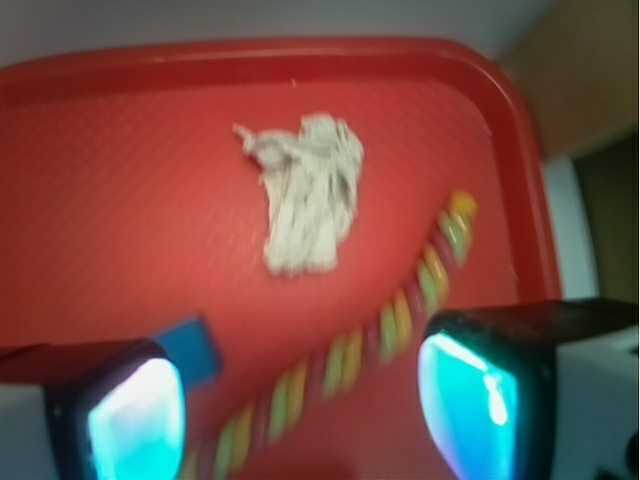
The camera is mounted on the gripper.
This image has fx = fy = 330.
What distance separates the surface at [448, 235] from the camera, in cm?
Maybe 17 cm.
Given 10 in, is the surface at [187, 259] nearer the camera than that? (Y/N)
Y
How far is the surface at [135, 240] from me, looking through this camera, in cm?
It's about 17 cm away.
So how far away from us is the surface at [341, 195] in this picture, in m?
Somewhere near 0.17 m.
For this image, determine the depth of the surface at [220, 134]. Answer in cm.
The depth is 18 cm.
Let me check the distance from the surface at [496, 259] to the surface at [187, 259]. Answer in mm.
Straight line: 171 mm.
